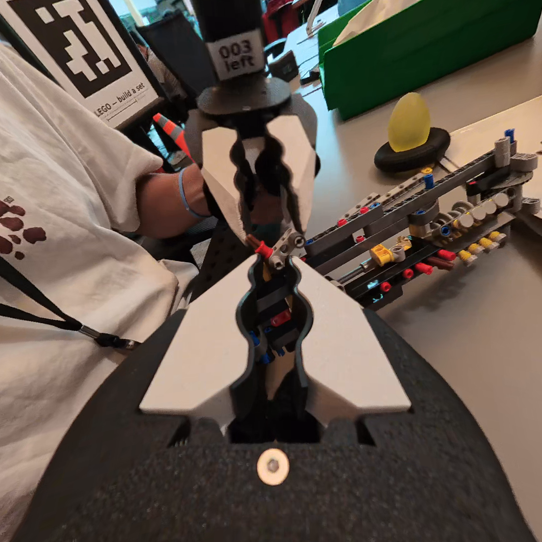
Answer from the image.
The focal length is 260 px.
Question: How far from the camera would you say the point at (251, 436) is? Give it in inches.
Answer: Roughly 6.9 inches

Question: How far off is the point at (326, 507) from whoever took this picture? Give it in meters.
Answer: Roughly 0.042 meters

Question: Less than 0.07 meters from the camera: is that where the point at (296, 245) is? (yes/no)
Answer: No

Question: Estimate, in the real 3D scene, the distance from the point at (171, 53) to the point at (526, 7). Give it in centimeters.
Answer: Roughly 124.0 centimeters

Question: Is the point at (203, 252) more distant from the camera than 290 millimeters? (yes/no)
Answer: Yes

